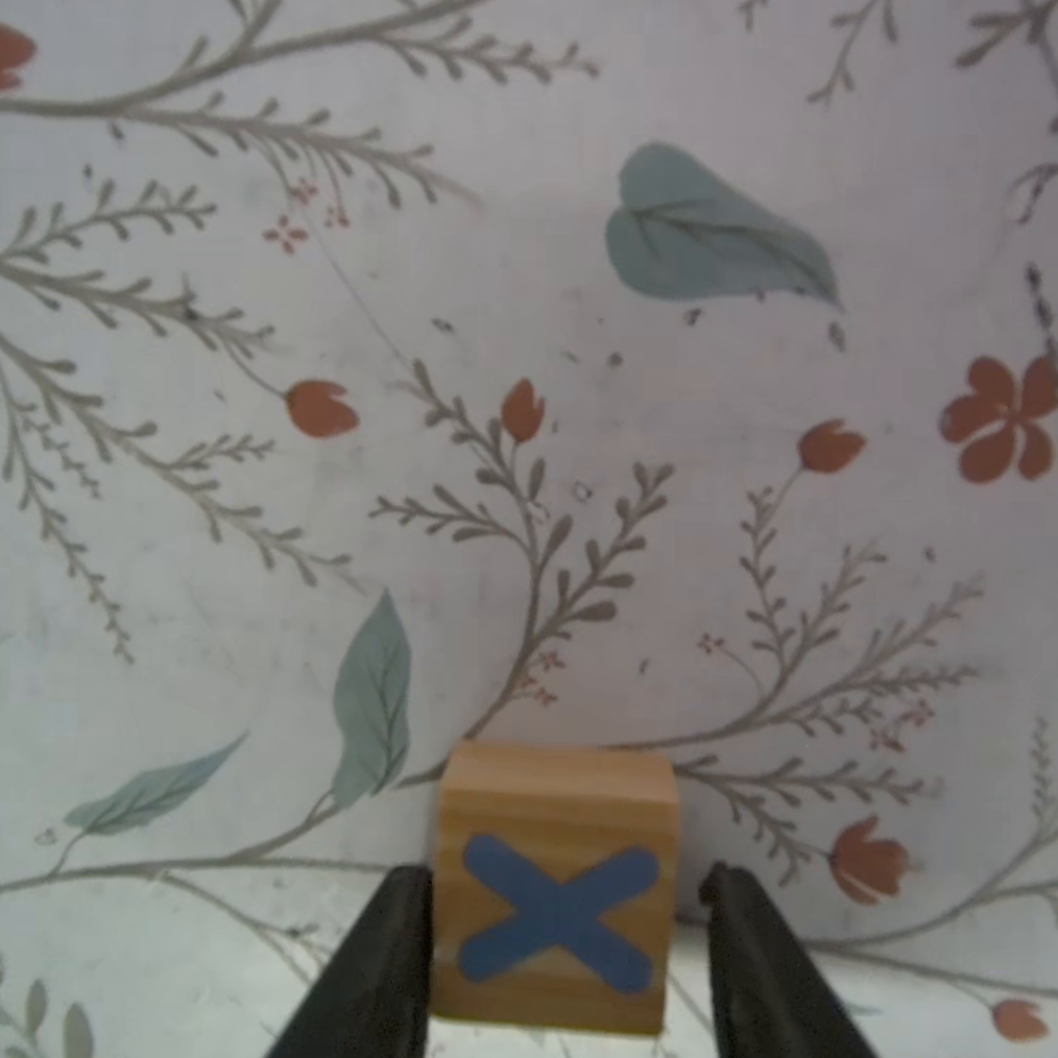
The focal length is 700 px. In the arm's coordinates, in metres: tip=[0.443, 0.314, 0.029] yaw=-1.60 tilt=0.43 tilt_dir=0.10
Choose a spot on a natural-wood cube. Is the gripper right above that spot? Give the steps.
Natural-wood cube: pixel (560, 824)
Spot straight below the gripper: (564, 912)
Offset right in the image ≈ 0.000 m
Offset up in the image ≈ 0.015 m
Image right, in the arm's axes = (cos(yaw), sin(yaw)) = (cos(-1.60), sin(-1.60)) = (-0.029, -1.000)
Image up, in the arm's axes = (-sin(yaw), cos(yaw)) = (1.000, -0.029)
Move = offset right × image right + offset up × image up = 0.000 × (-0.029, -1.000) + 0.015 × (1.000, -0.029) = (0.015, 0.000) m
New position = tip + move = (0.443, 0.314) + (0.015, 0.000) = (0.458, 0.314) m
Length of the move = √(0.015² + 0.000²) = 0.015 m
Lined up (within 0.02 m)? 0.015 < 0.02, so yes
